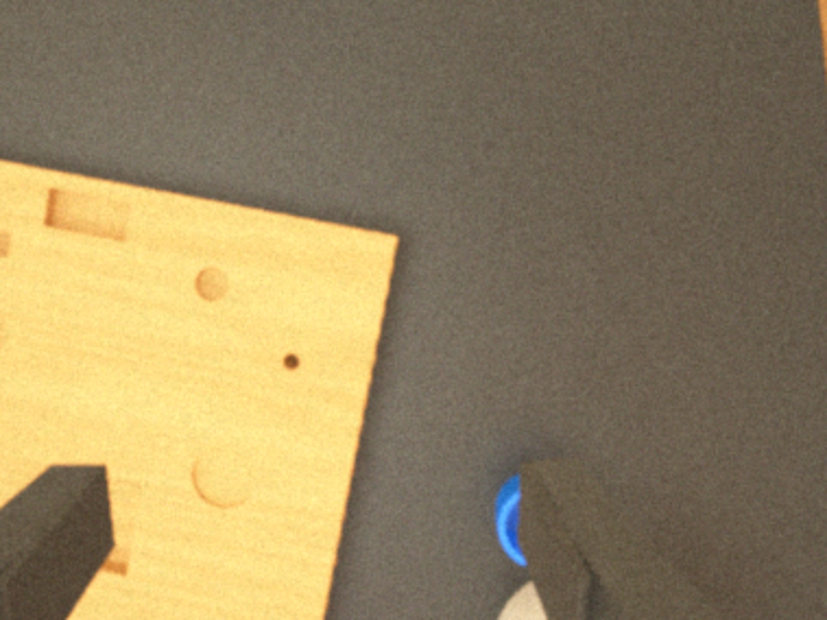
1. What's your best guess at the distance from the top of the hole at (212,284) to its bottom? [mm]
5 mm.
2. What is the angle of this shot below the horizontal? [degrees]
86 deg.
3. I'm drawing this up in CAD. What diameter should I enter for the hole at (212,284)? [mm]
15 mm.
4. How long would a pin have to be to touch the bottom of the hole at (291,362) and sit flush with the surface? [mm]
11 mm.
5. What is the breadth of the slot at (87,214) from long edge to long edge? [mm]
16 mm.
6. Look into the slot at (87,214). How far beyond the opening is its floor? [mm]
7 mm.
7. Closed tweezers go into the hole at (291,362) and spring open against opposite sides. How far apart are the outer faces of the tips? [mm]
7 mm.
